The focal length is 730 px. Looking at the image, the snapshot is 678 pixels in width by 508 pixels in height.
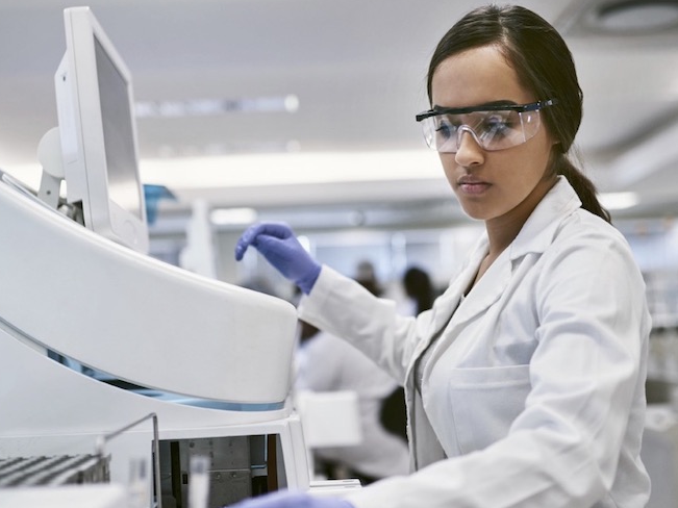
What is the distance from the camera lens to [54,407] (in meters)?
0.89

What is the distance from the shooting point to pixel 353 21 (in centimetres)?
282

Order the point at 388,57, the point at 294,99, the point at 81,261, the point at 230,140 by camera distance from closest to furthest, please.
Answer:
the point at 81,261, the point at 388,57, the point at 294,99, the point at 230,140

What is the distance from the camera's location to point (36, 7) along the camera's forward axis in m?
2.54

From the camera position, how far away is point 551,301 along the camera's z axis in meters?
0.87

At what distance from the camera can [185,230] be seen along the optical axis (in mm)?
10045

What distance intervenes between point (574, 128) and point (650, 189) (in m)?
7.10

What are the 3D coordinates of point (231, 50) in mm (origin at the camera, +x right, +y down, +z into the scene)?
(-442, -840, 3010)

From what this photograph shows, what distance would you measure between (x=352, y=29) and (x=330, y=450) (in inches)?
75.9

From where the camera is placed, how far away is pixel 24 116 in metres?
4.66

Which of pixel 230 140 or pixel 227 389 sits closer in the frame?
pixel 227 389

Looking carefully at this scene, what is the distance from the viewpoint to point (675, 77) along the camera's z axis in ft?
15.1

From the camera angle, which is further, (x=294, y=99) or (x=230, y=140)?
(x=230, y=140)

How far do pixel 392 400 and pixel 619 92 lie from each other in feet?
9.10

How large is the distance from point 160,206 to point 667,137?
191 inches

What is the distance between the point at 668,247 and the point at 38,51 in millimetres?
9247

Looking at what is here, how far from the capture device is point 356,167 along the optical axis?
23.7 ft

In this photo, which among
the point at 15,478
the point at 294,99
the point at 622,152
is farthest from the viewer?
the point at 622,152

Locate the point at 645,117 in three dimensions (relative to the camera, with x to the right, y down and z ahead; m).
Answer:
(2.49, -1.11, 5.97)

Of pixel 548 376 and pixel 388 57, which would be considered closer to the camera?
pixel 548 376

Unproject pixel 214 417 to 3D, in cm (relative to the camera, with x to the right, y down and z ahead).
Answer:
(-15, 20, 91)

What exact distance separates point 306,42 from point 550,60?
2063 millimetres

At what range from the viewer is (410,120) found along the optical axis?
17.1 ft
